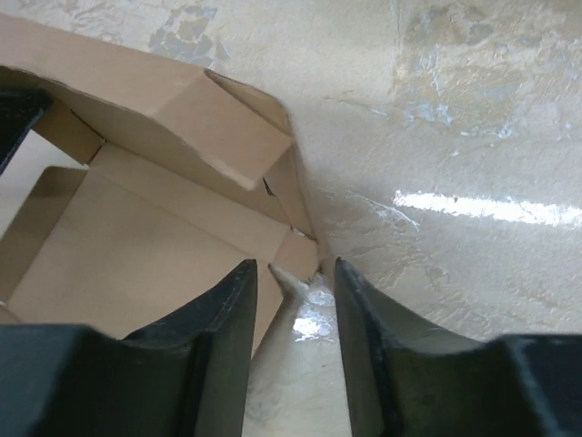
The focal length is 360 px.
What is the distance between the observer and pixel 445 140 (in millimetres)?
211

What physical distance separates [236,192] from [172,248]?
0.075 meters

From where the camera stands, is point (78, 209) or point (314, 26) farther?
point (78, 209)

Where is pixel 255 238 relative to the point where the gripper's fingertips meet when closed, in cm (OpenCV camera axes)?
(-2.7, -0.8, 9.5)

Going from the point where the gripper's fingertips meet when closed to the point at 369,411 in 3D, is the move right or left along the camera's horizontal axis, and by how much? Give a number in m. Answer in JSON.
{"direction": "right", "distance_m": 0.017}

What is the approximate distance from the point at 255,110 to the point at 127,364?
4.53 inches

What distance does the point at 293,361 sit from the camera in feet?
0.759

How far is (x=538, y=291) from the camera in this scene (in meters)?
0.186

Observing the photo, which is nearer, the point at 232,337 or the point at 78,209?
the point at 232,337

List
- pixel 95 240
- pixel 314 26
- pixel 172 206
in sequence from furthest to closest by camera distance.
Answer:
pixel 95 240 > pixel 172 206 > pixel 314 26

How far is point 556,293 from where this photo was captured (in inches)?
7.23

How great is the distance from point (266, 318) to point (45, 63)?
0.180 m

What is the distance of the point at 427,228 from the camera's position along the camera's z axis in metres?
0.210

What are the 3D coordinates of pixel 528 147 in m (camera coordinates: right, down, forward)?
(0.127, -0.042, 0.195)

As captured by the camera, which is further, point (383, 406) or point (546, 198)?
point (546, 198)

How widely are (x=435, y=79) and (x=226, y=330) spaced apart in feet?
0.657

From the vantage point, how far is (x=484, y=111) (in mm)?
205

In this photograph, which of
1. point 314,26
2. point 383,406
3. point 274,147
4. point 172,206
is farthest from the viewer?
point 172,206

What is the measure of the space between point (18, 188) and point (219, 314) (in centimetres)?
37.2

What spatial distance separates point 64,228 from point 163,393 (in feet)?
1.029

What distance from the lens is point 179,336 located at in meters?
0.071

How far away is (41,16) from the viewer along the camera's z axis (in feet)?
1.194

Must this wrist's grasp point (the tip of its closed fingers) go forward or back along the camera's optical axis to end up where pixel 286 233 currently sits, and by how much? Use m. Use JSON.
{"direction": "forward", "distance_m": 0.084}

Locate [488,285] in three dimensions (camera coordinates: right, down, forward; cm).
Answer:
(10.5, 3.4, 19.5)

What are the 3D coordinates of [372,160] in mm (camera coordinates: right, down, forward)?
(47, -40, 226)

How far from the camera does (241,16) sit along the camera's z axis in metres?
0.273

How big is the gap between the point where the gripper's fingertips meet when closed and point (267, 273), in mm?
90
